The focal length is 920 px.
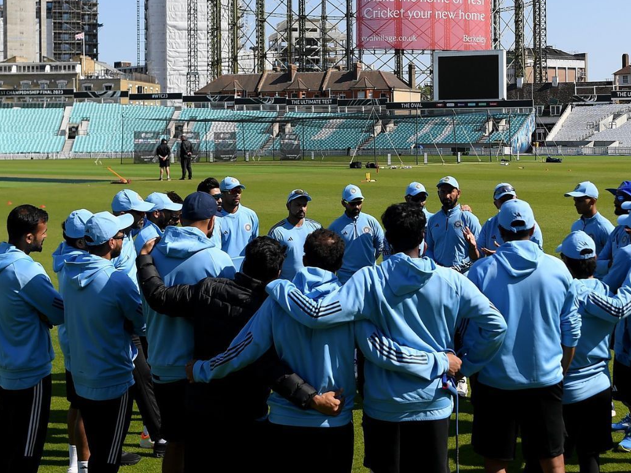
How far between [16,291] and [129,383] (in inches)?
39.0

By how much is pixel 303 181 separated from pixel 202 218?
33404 millimetres

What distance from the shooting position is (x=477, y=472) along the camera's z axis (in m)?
7.29

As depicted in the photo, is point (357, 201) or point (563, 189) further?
point (563, 189)

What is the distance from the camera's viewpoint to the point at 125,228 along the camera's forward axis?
623cm

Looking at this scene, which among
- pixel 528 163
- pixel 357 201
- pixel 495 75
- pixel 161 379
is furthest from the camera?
pixel 495 75

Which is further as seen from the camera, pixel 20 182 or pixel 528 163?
pixel 528 163

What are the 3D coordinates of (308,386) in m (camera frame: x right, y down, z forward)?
(-0.03, 0.78, 4.78)

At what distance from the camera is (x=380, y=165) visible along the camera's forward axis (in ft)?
174

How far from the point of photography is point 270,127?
78601 millimetres

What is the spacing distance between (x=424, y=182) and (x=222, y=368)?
32.4 metres

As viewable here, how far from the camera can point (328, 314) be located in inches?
184

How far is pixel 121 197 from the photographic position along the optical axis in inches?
291

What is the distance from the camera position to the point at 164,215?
836 cm

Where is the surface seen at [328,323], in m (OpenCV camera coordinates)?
(0.07, 0.45, 4.70)

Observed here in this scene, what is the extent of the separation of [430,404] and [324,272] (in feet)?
3.02

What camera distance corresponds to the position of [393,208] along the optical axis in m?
5.30

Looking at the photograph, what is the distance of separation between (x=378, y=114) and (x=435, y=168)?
91.3 feet

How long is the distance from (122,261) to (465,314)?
358 centimetres

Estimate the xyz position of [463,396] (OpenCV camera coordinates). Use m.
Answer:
(1.55, 1.66, 9.45)

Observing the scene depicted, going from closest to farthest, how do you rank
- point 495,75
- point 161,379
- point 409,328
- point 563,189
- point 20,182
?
point 409,328 → point 161,379 → point 563,189 → point 20,182 → point 495,75

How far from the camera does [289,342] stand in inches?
193

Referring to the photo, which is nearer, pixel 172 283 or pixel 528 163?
pixel 172 283
